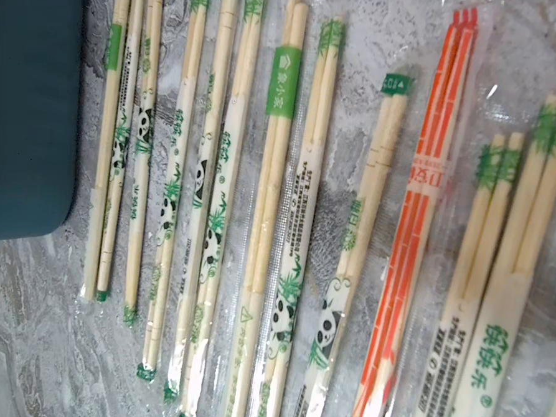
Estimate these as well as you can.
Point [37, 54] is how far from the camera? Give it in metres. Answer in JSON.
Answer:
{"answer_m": 0.292}
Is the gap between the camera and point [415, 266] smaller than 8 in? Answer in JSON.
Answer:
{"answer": true}
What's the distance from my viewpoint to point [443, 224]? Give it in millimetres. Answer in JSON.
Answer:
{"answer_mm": 133}
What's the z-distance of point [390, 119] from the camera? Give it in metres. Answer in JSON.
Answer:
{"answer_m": 0.146}
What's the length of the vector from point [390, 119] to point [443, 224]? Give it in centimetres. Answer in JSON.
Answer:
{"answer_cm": 4.0}
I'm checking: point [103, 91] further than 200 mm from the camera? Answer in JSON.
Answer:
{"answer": true}
